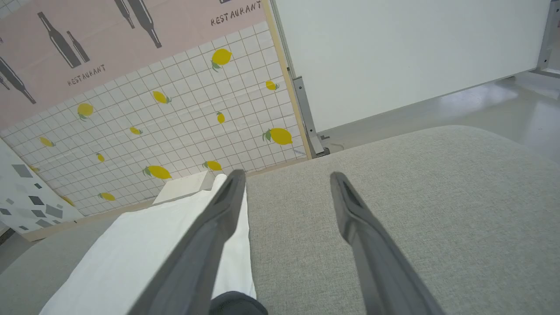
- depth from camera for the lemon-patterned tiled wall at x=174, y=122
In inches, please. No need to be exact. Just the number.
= 35
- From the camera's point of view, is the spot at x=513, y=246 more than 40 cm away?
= no
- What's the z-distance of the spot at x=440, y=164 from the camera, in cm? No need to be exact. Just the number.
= 32
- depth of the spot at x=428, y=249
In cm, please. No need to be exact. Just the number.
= 22
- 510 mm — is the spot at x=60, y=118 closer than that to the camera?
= no
